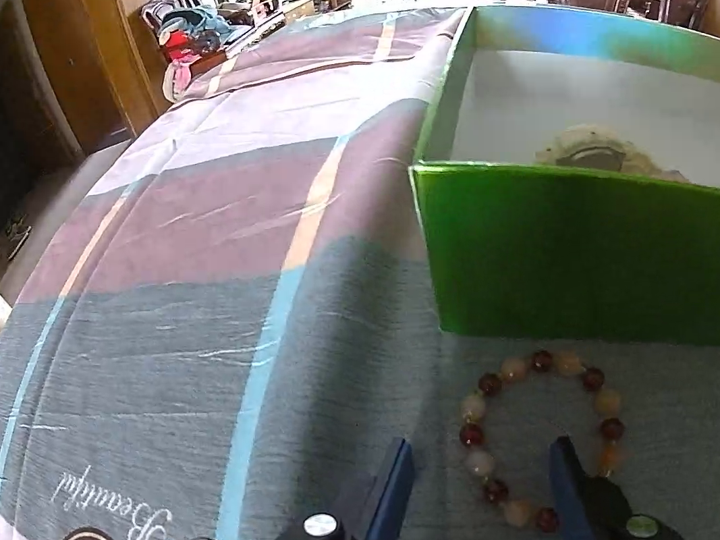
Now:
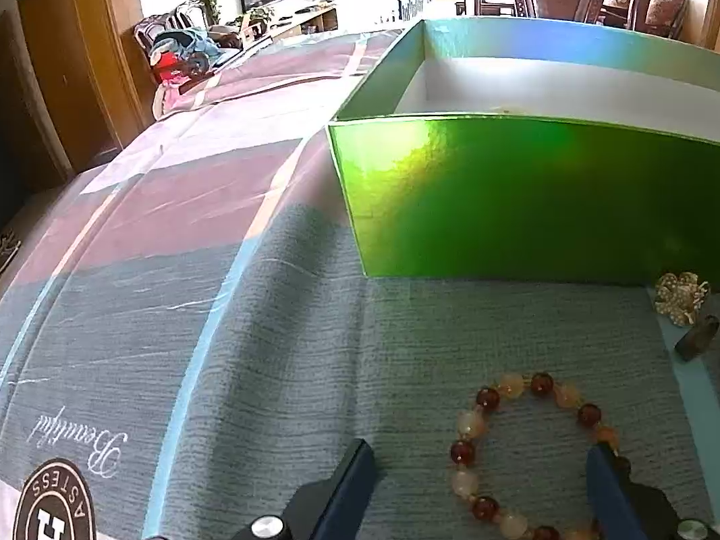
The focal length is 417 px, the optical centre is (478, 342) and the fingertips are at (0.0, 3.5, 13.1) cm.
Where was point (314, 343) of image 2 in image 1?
[387, 416]
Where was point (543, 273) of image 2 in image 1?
[639, 332]
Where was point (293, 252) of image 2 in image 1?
[352, 302]
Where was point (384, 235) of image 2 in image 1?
[469, 291]
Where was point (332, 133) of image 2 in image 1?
[416, 179]
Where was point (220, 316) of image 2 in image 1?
[268, 373]
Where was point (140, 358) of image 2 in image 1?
[174, 417]
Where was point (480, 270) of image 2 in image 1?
[569, 328]
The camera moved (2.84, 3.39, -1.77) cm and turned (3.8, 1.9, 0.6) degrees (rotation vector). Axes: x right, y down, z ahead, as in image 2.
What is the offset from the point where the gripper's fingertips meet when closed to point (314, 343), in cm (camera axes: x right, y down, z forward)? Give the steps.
Match in image 1: (387, 416)
Lens distortion: small
With the camera's turn undone = (387, 416) rotated by (-3.8, -1.9, -0.6) degrees = (372, 447)
Disparity in y = 447 - 343 = 104 px
Pixels from centre = 447 - 342 = 105 px
Depth = (focal length × move down - pixels from centre × move ahead) / disparity = (417 × 3.39 - 105 × (-1.77)) / 104 = (1413.63 - (-185.85)) / 104 = 1599.48 / 104 = 15.4 cm
Right of the camera ≈ -6.4 cm
Down from the camera ≈ 0.0 cm
Offset = (right, down, depth) - fingertips = (-6.4, 0.0, 15.4) - (0.0, 3.5, 13.1) = (-6.4, -3.5, 2.3) cm
Between the fingers? no
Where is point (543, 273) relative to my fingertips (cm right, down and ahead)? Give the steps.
Match in image 1: (639, 332)
Lens distortion: small
With the camera's turn undone = (639, 332) rotated by (-3.8, -1.9, -0.6) degrees = (623, 358)
Disparity in y = 358 - 273 = 85 px
Pixels from centre = 358 - 342 = 16 px
Depth = (focal length × move down - pixels from centre × move ahead) / disparity = (417 × 3.39 - 16 × (-1.77)) / 85 = (1413.63 - (-28.32)) / 85 = 1441.95 / 85 = 17.0 cm
Right of the camera = (x - centre x) × depth / focal length = (543 - 478) × 17.0 / 417 = 2.6 cm
Down from the camera = (y - centre y) × depth / focal length = (273 - 342) × 17.0 / 417 = -2.8 cm
Offset = (right, down, depth) - fingertips = (2.6, -2.8, 17.0) - (0.0, 3.5, 13.1) = (2.6, -6.3, 3.9) cm
Between the fingers? no
